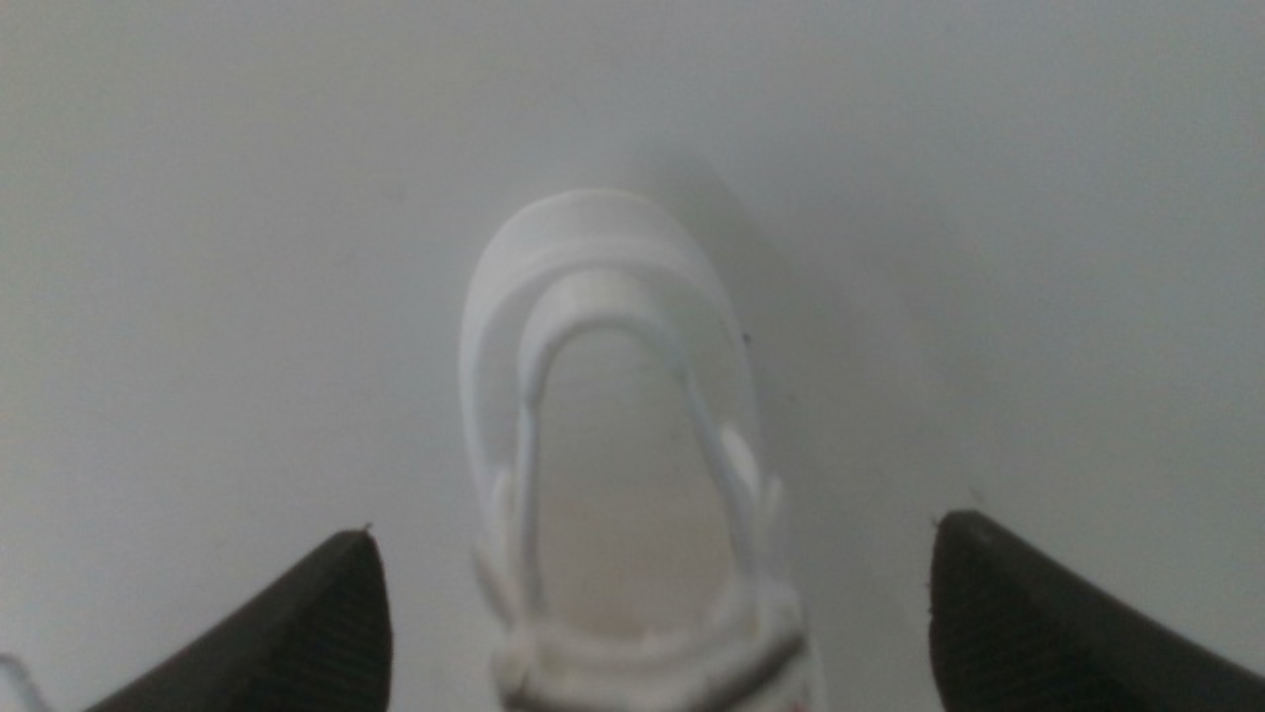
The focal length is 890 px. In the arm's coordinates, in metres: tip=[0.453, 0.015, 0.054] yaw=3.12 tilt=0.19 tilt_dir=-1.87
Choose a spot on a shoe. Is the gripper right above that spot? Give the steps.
Shoe: at (623, 455)
Going straight down, the gripper lands at: (650, 480)
Error right in the image ≈ -0.005 m
Error up in the image ≈ 0.005 m
Image right, in the arm's axes = (cos(yaw), sin(yaw)) = (cos(3.12), sin(3.12)) = (-1.000, 0.022)
Image up, in the arm's axes = (-sin(yaw), cos(yaw)) = (-0.022, -1.000)
Move = error right · image right + error up · image up = -0.005 · (-1.000, 0.022) + 0.005 · (-0.022, -1.000) = (0.005, -0.005) m
New position = tip + move = (0.453, 0.015) + (0.005, -0.005) = (0.458, 0.010) m
Distance to move = √(0.005² + (-0.005)²) = 0.007 m
Lined up (within 0.02 m)? 0.007 < 0.02, so yes
